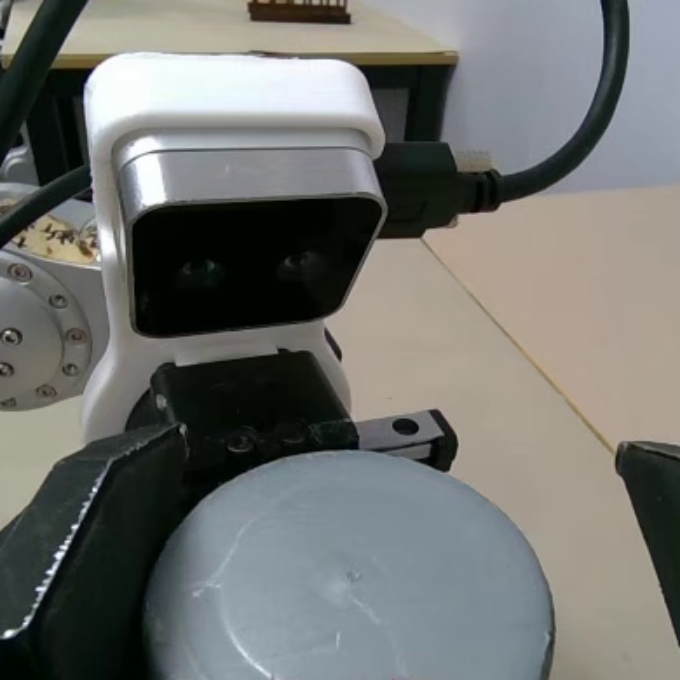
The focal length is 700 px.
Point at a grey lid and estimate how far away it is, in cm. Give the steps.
Position in the image: (335, 572)
Edges: (157, 565), (549, 651)
Size in pixels = √((549 − 157)² + (651 − 565)²) = 401 px
Real size ≈ 4.5 cm
Distance from the camera = focal length × real size / size in pixels = 700 × 4.5 / 401 = 7.9 cm
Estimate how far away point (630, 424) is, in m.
0.43
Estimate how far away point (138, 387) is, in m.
0.14
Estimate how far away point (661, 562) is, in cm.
9.1
